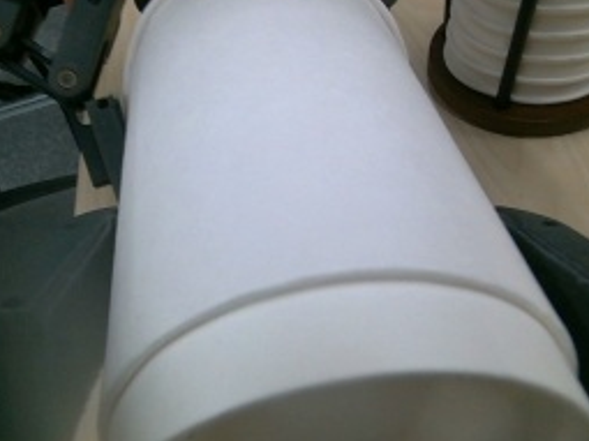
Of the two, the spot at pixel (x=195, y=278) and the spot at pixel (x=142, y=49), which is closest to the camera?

the spot at pixel (x=195, y=278)

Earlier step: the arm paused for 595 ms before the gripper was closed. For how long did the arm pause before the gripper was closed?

The arm paused for 595 ms before the gripper was closed.

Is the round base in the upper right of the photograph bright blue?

No, it is brown.

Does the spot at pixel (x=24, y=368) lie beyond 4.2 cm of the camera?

yes

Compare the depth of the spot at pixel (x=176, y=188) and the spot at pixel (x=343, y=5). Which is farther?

the spot at pixel (x=343, y=5)

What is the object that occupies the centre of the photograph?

It is a plain white cylindrical object that resembles a paper cup.

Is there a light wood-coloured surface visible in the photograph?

Yes, there is.

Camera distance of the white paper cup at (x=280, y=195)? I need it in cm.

around 6.4 cm

